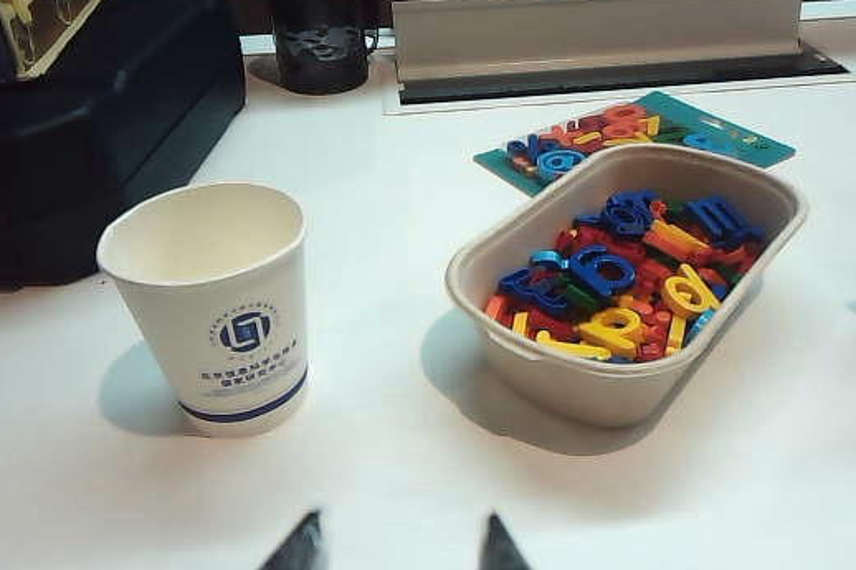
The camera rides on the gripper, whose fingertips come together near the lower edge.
| the paper cup horizontal side vs hand | Left. |
| lateral correction for the container at (587, 390) | Right. |
| the container at (587, 390) distance from viewpoint | 0.284 metres. |
